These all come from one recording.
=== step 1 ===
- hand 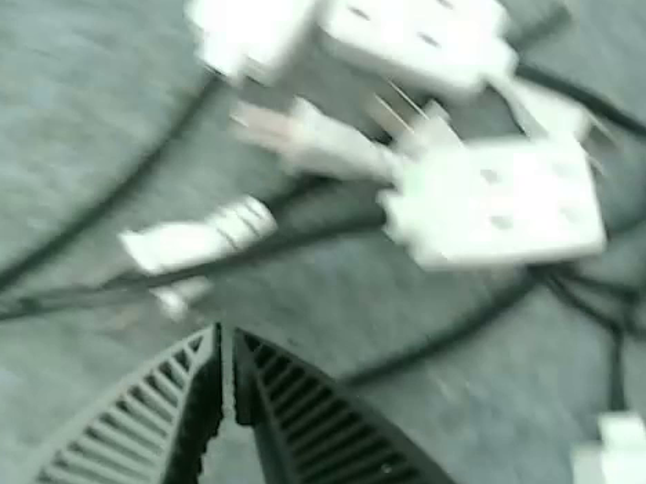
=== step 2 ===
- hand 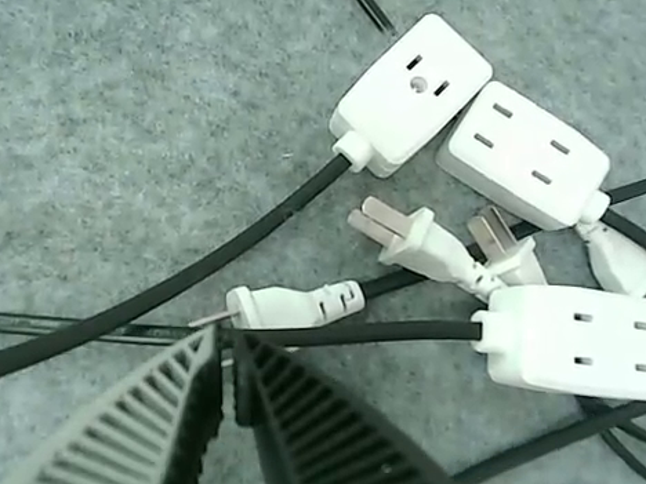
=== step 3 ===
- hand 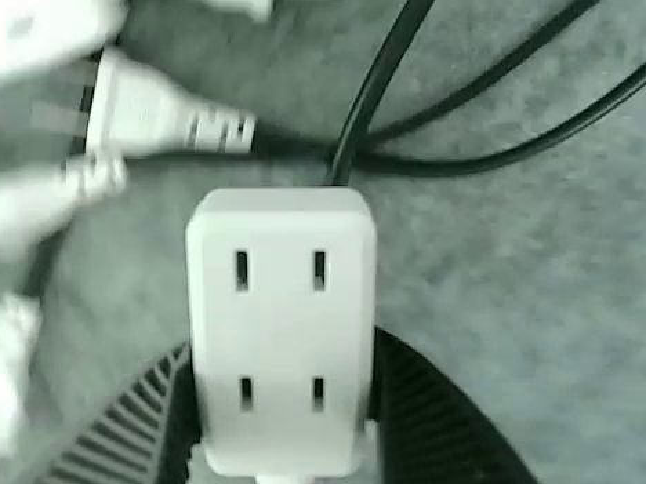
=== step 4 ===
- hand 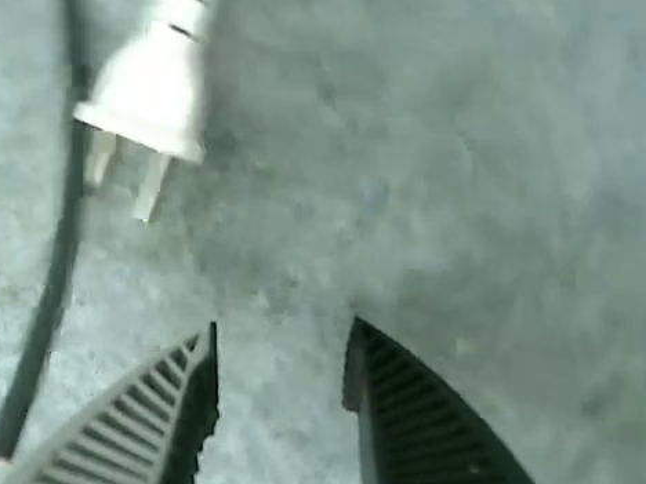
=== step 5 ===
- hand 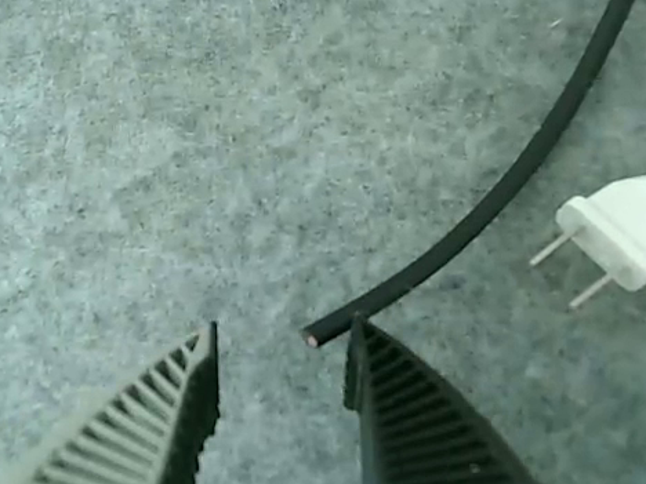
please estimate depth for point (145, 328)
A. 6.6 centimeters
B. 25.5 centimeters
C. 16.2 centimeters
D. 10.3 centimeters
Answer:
C
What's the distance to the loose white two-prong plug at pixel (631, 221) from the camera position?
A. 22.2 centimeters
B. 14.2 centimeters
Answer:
B
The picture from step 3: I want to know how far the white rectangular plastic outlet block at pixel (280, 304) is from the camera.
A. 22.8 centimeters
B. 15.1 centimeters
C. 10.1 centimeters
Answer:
C
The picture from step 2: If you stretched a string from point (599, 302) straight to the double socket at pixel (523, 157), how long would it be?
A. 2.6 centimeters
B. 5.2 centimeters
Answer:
B
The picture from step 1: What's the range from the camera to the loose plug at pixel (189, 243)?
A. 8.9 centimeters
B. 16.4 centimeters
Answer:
B
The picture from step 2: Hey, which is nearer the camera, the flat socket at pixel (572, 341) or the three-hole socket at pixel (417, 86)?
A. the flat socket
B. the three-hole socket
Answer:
A
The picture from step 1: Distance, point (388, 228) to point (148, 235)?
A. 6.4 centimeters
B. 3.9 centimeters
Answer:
A
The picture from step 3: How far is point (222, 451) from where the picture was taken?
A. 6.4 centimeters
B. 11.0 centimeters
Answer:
B
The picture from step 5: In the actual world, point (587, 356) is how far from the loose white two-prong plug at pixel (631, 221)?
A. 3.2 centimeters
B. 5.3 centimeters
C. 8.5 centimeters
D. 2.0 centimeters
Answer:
A
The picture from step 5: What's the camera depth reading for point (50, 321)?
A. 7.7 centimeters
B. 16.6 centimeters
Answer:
B
